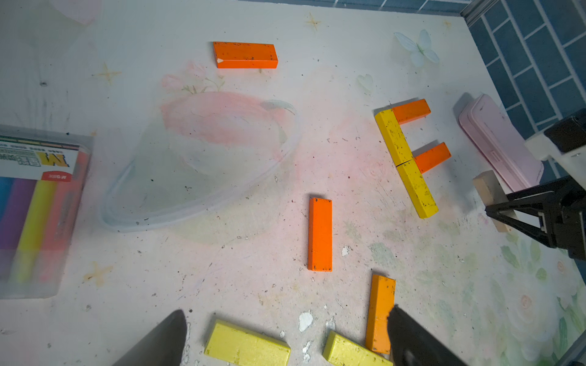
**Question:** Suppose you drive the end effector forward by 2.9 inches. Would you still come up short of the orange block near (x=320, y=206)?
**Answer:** yes

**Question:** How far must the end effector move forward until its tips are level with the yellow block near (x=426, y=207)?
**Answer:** The remaining forward travel before the fingers are even with the yellow block near (x=426, y=207) is 8.7 inches.

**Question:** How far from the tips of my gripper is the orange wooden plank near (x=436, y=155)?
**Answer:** From the fingertips, the distance to the orange wooden plank near (x=436, y=155) comes to 15.2 inches.

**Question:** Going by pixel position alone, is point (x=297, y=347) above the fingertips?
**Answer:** No.

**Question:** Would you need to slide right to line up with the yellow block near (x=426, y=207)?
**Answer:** yes

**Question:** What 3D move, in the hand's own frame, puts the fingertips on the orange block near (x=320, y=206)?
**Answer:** The TCP reaches the orange block near (x=320, y=206) after a tool-frame translation of 1.8 inches right, 2.0 inches down and 6.9 inches forward.

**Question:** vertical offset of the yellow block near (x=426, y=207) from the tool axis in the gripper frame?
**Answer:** In the gripper's frame, the vertical correction needed to align with the yellow block near (x=426, y=207) is 3.1 inches down.

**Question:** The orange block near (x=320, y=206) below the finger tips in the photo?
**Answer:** No.

